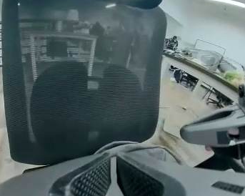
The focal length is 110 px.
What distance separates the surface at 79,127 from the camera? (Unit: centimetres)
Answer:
Close to 26.1 cm.
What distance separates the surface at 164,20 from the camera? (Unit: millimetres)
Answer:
341 mm from the camera.
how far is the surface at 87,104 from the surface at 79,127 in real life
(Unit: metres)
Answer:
About 0.064 m apart.
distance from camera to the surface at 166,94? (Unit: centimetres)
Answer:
237.6 cm or so.
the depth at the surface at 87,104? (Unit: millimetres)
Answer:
I'd estimate 263 mm.
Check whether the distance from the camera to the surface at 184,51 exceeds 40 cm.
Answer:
yes
